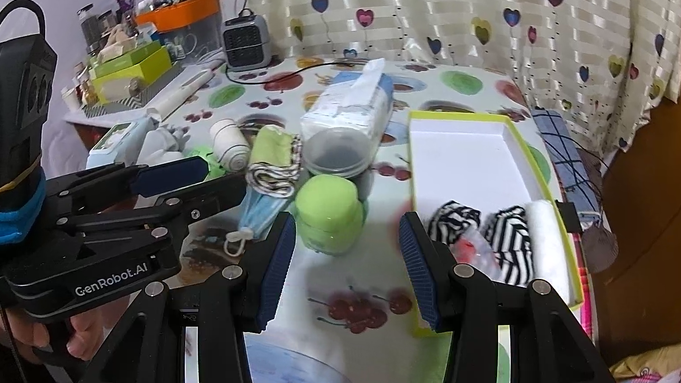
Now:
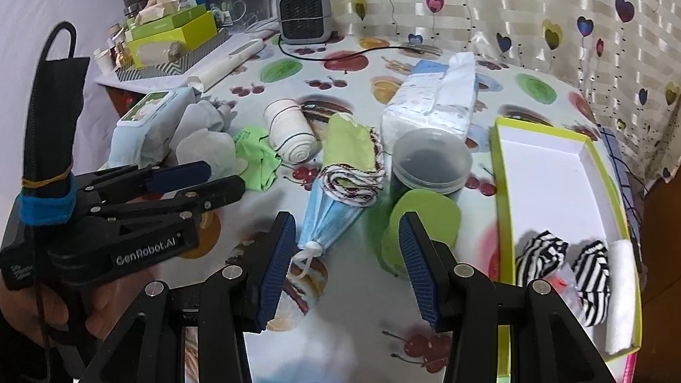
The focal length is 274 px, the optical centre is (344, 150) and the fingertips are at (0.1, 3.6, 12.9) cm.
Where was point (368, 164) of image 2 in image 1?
[285, 161]
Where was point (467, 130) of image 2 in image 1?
[373, 125]
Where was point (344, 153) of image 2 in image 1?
[264, 154]
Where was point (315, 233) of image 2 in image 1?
[246, 220]
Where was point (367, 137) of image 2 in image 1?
[289, 141]
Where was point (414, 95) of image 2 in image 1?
[325, 102]
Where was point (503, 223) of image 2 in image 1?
[412, 200]
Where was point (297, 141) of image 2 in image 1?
[234, 152]
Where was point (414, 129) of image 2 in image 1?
[324, 130]
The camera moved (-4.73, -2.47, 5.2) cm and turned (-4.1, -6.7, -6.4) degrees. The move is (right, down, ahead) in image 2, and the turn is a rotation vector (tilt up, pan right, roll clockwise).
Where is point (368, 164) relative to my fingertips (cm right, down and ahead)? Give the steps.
Match in image 1: (285, 161)
Lens distortion: small
With the camera's turn undone = (285, 161) rotated by (4.1, 6.7, 6.4) degrees = (318, 137)
Disparity in x = 318 - 368 = -50 px
Pixels from centre = 318 - 344 = -26 px
Depth = (focal length * move right - pixels from centre * move ahead) / disparity = (274 * (-4.73) - (-26) * 5.2) / (-50) = (-1296.02 - (-135.2)) / (-50) = -1160.82 / (-50) = 23.2 cm
Right of the camera = (x - centre x) * depth / focal length = (368 - 344) * 23.2 / 274 = 2.0 cm
Down from the camera = (y - centre y) * depth / focal length = (164 - 150) * 23.2 / 274 = 1.2 cm
Offset = (right, down, depth) - fingertips = (2.0, 1.2, 23.2) - (0.1, 3.6, 12.9) = (1.9, -2.4, 10.3) cm
Would the fingertips close on that exact spot? no
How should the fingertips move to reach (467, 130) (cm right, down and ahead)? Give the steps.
Match in image 1: (373, 125)
Lens distortion: too large to triangulate
Estimated depth ~ 24.0 cm
Right of the camera ~ 11.6 cm
Down from the camera ~ -1.9 cm
Offset = (right, down, depth) - fingertips = (11.6, -1.9, 24.0) - (0.1, 3.6, 12.9) = (11.5, -5.5, 11.1) cm
Would the fingertips close on that exact spot? no
